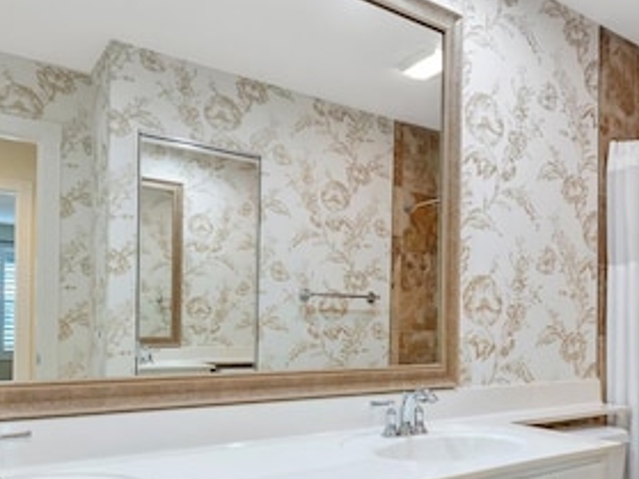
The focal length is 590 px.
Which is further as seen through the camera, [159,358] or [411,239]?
[411,239]

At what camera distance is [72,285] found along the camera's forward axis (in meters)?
1.32

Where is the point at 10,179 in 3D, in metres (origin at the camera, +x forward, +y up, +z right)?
(1.30, 0.10, -0.62)

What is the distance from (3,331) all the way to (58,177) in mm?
341

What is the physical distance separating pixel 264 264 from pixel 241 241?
0.08 m

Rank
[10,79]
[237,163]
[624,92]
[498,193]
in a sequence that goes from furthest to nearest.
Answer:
[624,92], [498,193], [237,163], [10,79]

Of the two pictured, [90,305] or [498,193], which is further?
[498,193]

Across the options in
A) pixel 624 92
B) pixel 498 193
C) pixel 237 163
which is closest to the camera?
pixel 237 163

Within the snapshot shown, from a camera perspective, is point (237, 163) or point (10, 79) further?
point (237, 163)

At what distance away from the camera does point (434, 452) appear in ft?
4.97

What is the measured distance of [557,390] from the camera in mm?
1984

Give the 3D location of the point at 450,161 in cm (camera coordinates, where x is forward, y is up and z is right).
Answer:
(183, 23, 41)

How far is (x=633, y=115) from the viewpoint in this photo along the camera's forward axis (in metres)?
2.43

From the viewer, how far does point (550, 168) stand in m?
2.11

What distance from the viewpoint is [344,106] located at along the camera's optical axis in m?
1.75

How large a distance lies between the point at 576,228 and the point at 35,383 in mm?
1839

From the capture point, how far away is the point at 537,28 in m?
2.14

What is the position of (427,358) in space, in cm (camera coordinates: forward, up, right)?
(172, -37, 33)

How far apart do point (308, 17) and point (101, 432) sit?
1171mm

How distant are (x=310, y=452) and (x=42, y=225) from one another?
754mm

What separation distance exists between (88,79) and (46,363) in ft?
2.04

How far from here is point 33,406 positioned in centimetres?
121

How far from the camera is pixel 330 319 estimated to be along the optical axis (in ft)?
5.33
